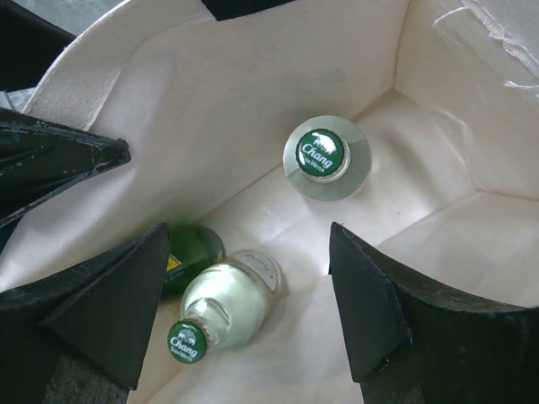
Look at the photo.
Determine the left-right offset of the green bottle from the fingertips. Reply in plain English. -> Around 55 mm left.
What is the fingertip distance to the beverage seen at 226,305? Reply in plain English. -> Something like 125 mm.
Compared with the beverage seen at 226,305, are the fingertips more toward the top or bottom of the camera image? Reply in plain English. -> The fingertips are closer to the top edge than the beverage seen at 226,305.
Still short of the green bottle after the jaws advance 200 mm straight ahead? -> no
